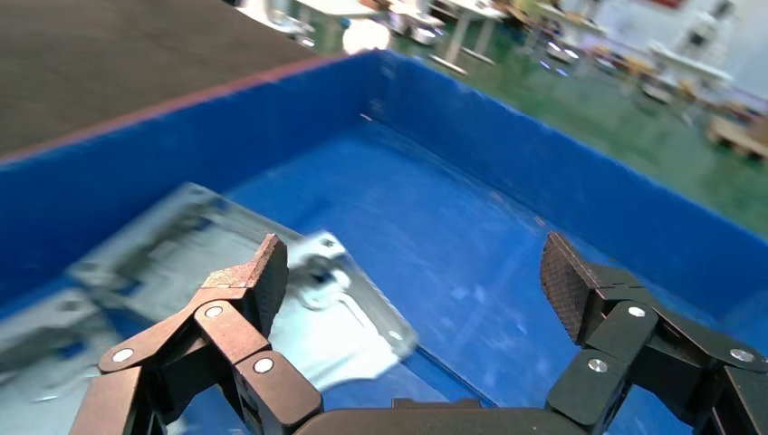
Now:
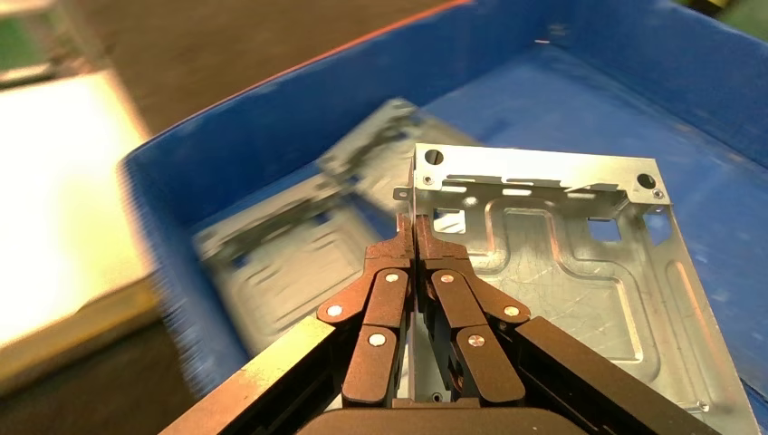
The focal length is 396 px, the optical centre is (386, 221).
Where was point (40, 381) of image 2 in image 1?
out of view
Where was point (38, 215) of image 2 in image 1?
out of view
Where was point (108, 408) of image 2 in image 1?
out of view
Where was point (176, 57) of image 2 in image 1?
out of view
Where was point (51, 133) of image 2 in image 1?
out of view
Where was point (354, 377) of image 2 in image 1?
on the gripper
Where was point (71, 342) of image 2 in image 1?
out of view
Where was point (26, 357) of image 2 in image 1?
out of view
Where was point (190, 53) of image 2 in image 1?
out of view
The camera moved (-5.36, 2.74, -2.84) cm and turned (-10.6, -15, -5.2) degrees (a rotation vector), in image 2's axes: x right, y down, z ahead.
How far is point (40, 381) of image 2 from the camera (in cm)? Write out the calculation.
Match in image 1: out of view, so can't triangulate
Estimated depth ≈ 43.9 cm
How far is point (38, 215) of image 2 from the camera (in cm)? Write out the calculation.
Match in image 1: out of view, so can't triangulate
Estimated depth ≈ 58.6 cm
